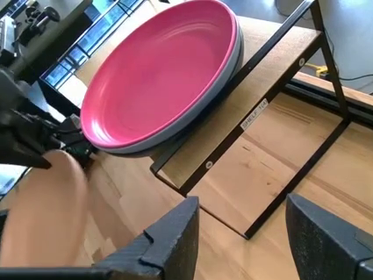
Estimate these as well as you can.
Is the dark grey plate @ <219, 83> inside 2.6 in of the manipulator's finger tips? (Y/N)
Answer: N
